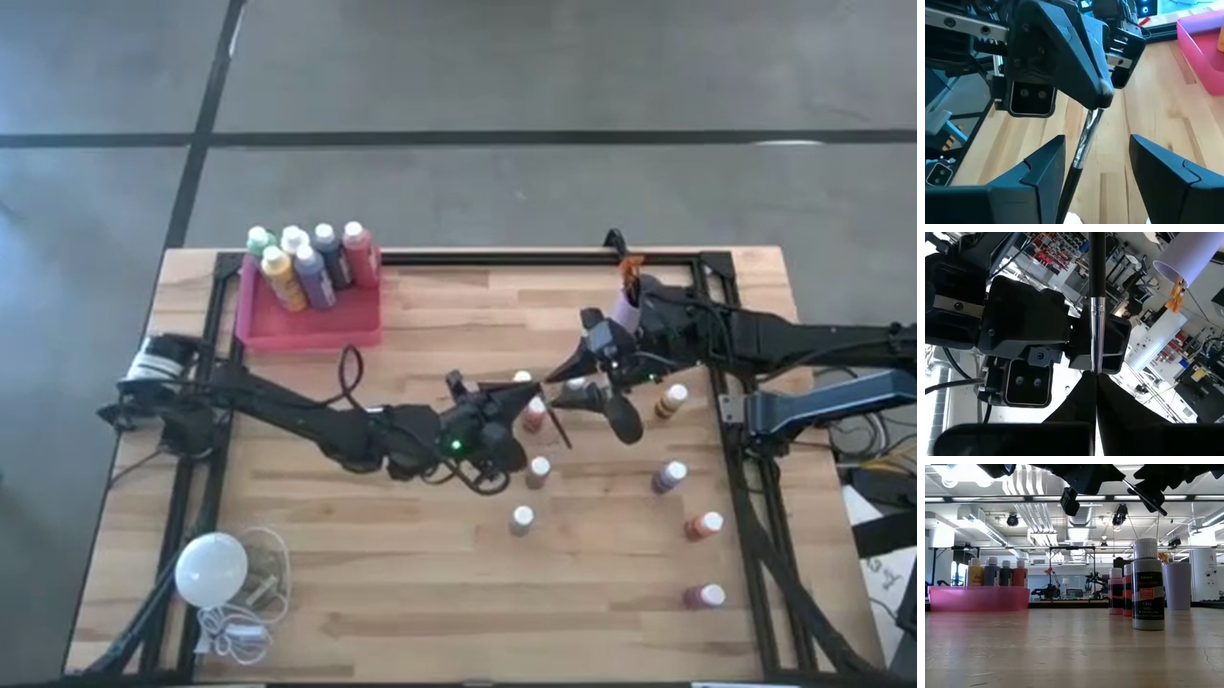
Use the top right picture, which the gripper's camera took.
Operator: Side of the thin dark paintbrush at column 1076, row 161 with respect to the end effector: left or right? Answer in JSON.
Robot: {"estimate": "left"}
